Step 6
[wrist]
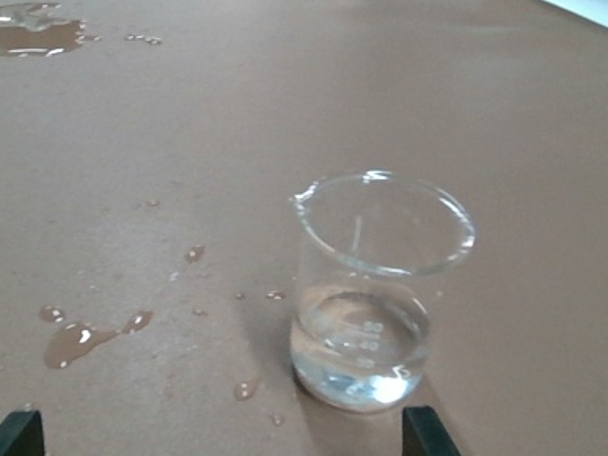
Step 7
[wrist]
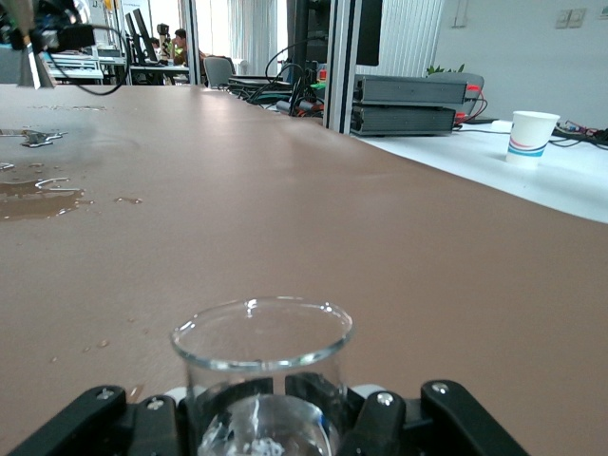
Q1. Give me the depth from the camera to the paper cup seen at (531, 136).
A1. 60.8 cm

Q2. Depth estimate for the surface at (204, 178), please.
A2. 44.8 cm

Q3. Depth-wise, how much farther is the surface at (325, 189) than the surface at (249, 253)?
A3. 14.7 cm

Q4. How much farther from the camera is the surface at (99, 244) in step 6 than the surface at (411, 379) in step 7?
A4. 6.9 cm

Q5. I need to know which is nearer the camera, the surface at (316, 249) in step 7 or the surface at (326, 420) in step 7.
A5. The surface at (326, 420) in step 7

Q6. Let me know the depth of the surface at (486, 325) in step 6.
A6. 23.5 cm

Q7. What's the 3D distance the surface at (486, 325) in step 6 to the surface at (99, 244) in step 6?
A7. 15.6 cm

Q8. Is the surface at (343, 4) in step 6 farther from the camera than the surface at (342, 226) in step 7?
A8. Yes

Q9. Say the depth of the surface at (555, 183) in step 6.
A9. 32.5 cm

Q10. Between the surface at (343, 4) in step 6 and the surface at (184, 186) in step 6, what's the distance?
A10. 33.5 cm

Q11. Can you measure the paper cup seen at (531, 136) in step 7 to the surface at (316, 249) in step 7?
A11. 51.2 cm

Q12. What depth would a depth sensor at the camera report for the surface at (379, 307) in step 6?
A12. 17.8 cm

